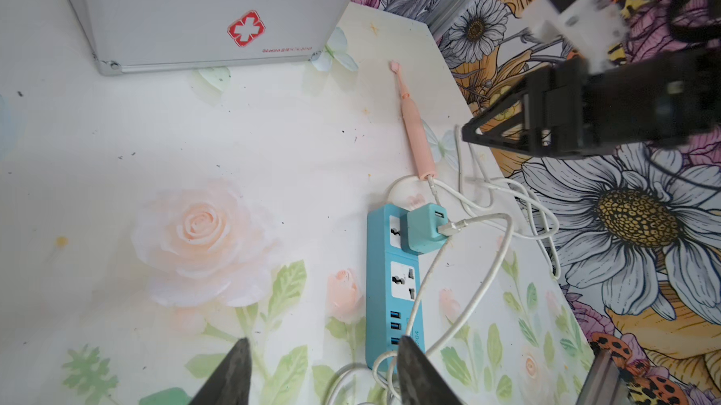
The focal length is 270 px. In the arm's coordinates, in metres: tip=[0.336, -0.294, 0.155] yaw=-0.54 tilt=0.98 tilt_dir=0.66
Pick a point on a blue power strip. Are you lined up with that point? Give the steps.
Blue power strip: pixel (392, 286)
Spot straight below the gripper: (237, 340)
Offset right in the image ≈ 0.144 m
Offset up in the image ≈ 0.046 m
Image right, in the arm's axes = (cos(yaw), sin(yaw)) = (cos(-0.54), sin(-0.54)) = (0.858, -0.514)
Image up, in the arm's axes = (-sin(yaw), cos(yaw)) = (0.514, 0.858)
Move = offset right · image right + offset up · image up = 0.144 · (0.858, -0.514) + 0.046 · (0.514, 0.858) = (0.147, -0.035) m
New position = tip + move = (0.336, -0.294) + (0.147, -0.035) = (0.483, -0.329) m
Distance to move = √(0.147² + (-0.035)²) = 0.151 m
Lined up (within 0.02 m)? 0.151 ≥ 0.02, so no
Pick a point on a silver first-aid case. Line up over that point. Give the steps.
Silver first-aid case: pixel (200, 19)
Spot straight below the gripper: (237, 340)
Offset right in the image ≈ -0.075 m
Offset up in the image ≈ 0.241 m
Image right, in the arm's axes = (cos(yaw), sin(yaw)) = (cos(-0.54), sin(-0.54)) = (0.858, -0.514)
Image up, in the arm's axes = (-sin(yaw), cos(yaw)) = (0.514, 0.858)
Move = offset right · image right + offset up · image up = -0.075 · (0.858, -0.514) + 0.241 · (0.514, 0.858) = (0.060, 0.245) m
New position = tip + move = (0.336, -0.294) + (0.060, 0.245) = (0.396, -0.049) m
Distance to move = √(0.060² + 0.245²) = 0.252 m
Lined up already (within 0.02 m)? 0.252 ≥ 0.02, so no
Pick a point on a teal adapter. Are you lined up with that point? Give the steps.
Teal adapter: pixel (425, 226)
Spot straight below the gripper: (237, 340)
Offset right in the image ≈ 0.162 m
Offset up in the image ≈ 0.099 m
Image right, in the arm's axes = (cos(yaw), sin(yaw)) = (cos(-0.54), sin(-0.54)) = (0.858, -0.514)
Image up, in the arm's axes = (-sin(yaw), cos(yaw)) = (0.514, 0.858)
Move = offset right · image right + offset up · image up = 0.162 · (0.858, -0.514) + 0.099 · (0.514, 0.858) = (0.190, 0.002) m
New position = tip + move = (0.336, -0.294) + (0.190, 0.002) = (0.526, -0.292) m
Distance to move = √(0.190² + 0.002²) = 0.190 m
Lined up (within 0.02 m)? 0.190 ≥ 0.02, so no
